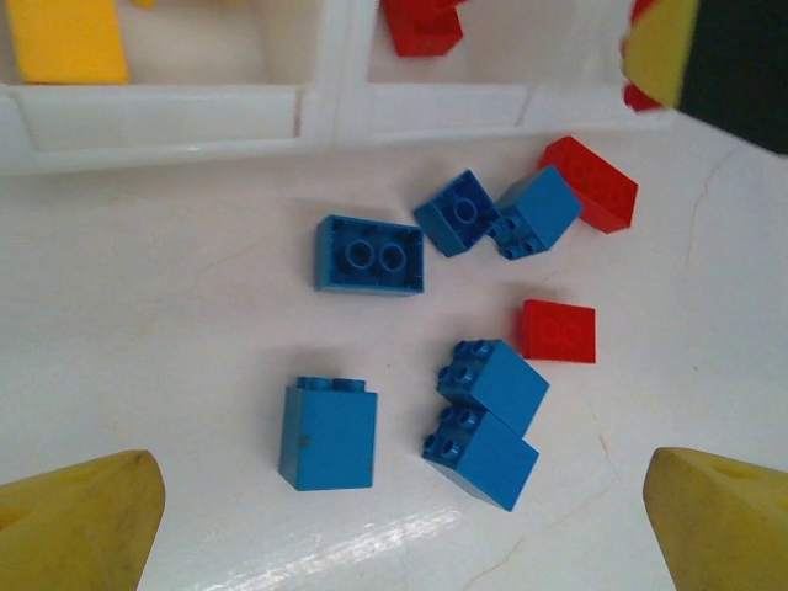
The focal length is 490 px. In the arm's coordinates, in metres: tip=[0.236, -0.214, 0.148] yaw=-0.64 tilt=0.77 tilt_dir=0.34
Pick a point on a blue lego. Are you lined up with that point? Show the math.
Blue lego: at (461, 214)
Where the gripper would land if lowered vertically: (258, 421)
Error right in the image ≈ 0.097 m
Error up in the image ≈ 0.101 m
Image right, in the arm's axes = (cos(yaw), sin(yaw)) = (cos(-0.64), sin(-0.64)) = (0.802, -0.597)
Image up, in the arm's axes = (-sin(yaw), cos(yaw)) = (0.597, 0.802)
Move = error right · image right + error up · image up = 0.097 · (0.802, -0.597) + 0.101 · (0.597, 0.802) = (0.138, 0.023) m
Target = tip + move = (0.236, -0.214) + (0.138, 0.023) = (0.374, -0.191) m
Distance to move = √(0.138² + 0.023²) = 0.140 m
Lined up (within 0.02 m)? 0.140 ≥ 0.02, so no
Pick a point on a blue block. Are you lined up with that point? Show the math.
Blue block: at (326, 454)
Where the gripper would land if lowered vertically: (258, 421)
Error right in the image ≈ 0.020 m
Error up in the image ≈ -0.011 m
Image right, in the arm's axes = (cos(yaw), sin(yaw)) = (cos(-0.64), sin(-0.64)) = (0.802, -0.597)
Image up, in the arm's axes = (-sin(yaw), cos(yaw)) = (0.597, 0.802)
Move = error right · image right + error up · image up = 0.020 · (0.802, -0.597) + (-0.011) · (0.597, 0.802) = (0.009, -0.021) m
Target = tip + move = (0.236, -0.214) + (0.009, -0.021) = (0.245, -0.235) m
Distance to move = √(0.009² + (-0.021)²) = 0.023 m
Lined up (within 0.02 m)? 0.023 ≥ 0.02, so no
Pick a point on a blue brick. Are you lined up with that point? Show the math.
Blue brick: at (472, 448)
Where the gripper would land if lowered vertically: (258, 421)
Error right in the image ≈ 0.089 m
Error up in the image ≈ -0.015 m
Image right, in the arm's axes = (cos(yaw), sin(yaw)) = (cos(-0.64), sin(-0.64)) = (0.802, -0.597)
Image up, in the arm's axes = (-sin(yaw), cos(yaw)) = (0.597, 0.802)
Move = error right · image right + error up · image up = 0.089 · (0.802, -0.597) + (-0.015) · (0.597, 0.802) = (0.062, -0.065) m
Target = tip + move = (0.236, -0.214) + (0.062, -0.065) = (0.298, -0.279) m
Distance to move = √(0.062² + (-0.065)²) = 0.090 m
Lined up (within 0.02 m)? 0.090 ≥ 0.02, so no
